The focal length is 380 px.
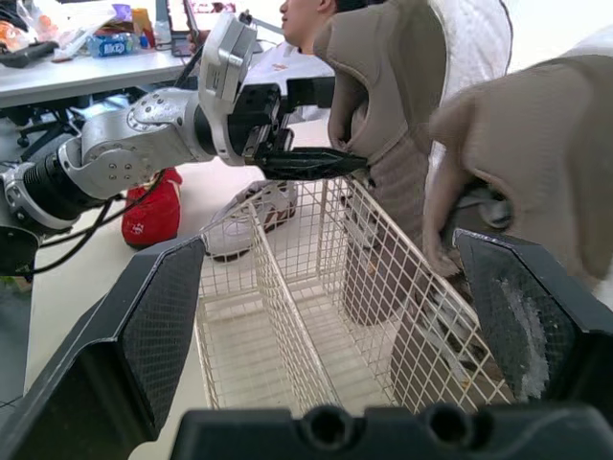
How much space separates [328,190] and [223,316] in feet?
0.596

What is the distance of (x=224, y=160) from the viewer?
295 mm

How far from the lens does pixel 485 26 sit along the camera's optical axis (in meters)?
0.210

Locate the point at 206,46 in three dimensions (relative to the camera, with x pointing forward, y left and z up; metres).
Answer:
(0.234, 0.062, 0.115)

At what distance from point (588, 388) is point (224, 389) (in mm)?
332

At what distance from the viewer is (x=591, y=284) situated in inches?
5.97

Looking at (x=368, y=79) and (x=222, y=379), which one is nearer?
(x=368, y=79)

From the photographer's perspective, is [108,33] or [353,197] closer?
[353,197]

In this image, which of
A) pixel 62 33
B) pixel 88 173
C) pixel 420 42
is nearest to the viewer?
pixel 420 42

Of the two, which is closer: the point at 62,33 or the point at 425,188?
the point at 425,188

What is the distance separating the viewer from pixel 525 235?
14.4 centimetres

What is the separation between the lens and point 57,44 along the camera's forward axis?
113.9 cm

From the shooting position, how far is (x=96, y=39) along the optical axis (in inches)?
43.88

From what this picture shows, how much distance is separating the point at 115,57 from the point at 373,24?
1.165m

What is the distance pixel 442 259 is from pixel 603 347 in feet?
0.440

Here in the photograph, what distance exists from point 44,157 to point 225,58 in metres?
0.186

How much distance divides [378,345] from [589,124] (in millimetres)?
304

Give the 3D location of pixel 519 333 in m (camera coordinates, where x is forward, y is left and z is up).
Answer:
(0.073, -0.042, -0.021)

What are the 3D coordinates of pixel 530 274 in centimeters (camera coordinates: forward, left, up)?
(7.0, -4.2, -0.8)

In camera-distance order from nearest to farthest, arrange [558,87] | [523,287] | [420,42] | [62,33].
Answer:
[523,287] → [558,87] → [420,42] → [62,33]

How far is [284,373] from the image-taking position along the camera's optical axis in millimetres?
360

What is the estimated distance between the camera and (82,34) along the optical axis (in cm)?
114.8

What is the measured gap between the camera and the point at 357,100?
0.857 ft
